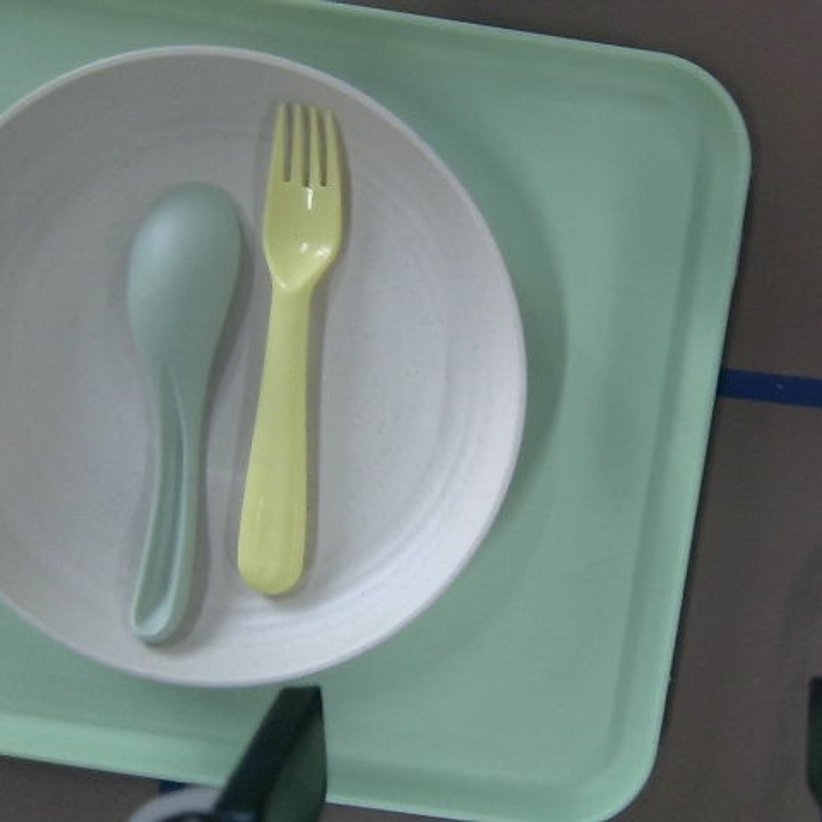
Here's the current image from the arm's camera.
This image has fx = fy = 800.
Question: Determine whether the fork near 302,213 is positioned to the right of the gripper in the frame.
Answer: No

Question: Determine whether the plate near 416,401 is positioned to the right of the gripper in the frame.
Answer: No

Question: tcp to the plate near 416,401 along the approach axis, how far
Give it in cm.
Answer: 9.7 cm

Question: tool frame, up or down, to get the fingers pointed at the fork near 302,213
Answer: Up

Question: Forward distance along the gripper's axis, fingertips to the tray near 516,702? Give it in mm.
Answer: 99 mm

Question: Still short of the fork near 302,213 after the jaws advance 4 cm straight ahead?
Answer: Yes

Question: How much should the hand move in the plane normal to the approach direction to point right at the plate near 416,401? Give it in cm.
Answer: Left by 4.0 cm; up by 5.2 cm

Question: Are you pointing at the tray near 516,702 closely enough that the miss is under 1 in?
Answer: No

